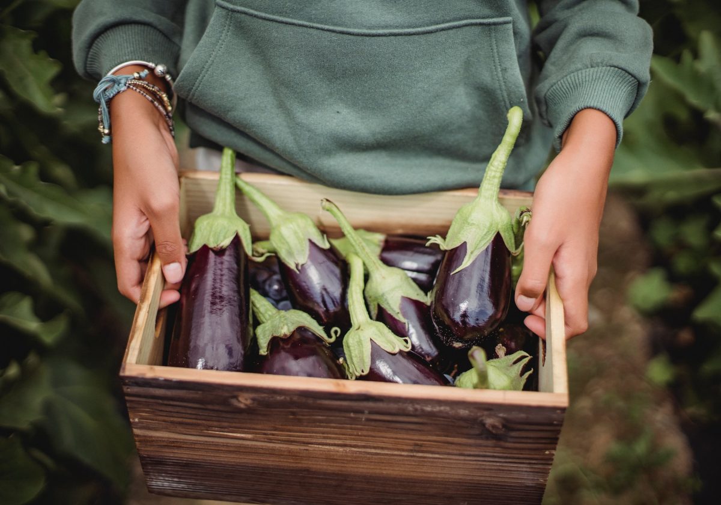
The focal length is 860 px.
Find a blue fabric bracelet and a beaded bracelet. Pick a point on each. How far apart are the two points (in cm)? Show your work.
Blue fabric bracelet: at (107, 94), depth ≈ 81.1 cm
Beaded bracelet: at (136, 86), depth ≈ 81.9 cm
Difference across the image ≈ 2.6 cm
Depth difference = 81.9 - 81.1 = 0.8 cm
Distance = √(difference across the image² + depth difference²) = √(2.6² + 0.8²) = 2.7 cm
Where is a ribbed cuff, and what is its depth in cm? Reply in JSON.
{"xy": [590, 97], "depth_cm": 77.8}
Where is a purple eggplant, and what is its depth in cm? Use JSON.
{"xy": [476, 258], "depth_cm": 74.5}
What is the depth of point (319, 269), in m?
0.784
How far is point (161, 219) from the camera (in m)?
0.761
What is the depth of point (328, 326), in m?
0.781
